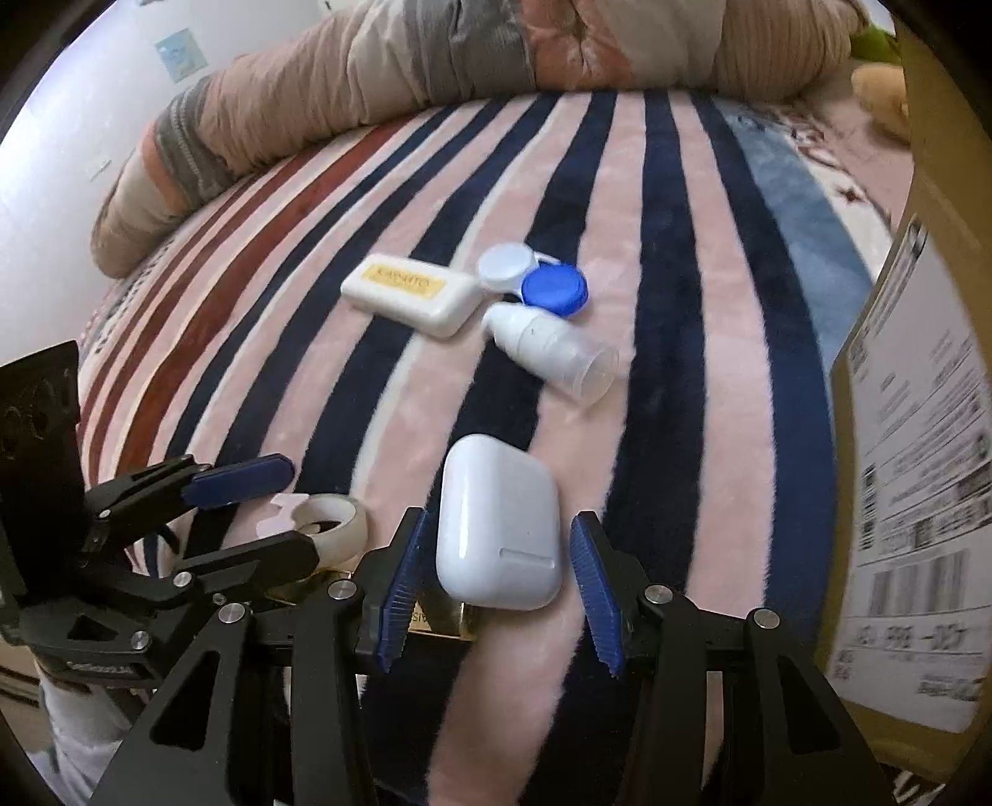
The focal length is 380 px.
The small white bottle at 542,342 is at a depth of 13.8 centimeters.
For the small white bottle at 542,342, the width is 2.3 centimeters.
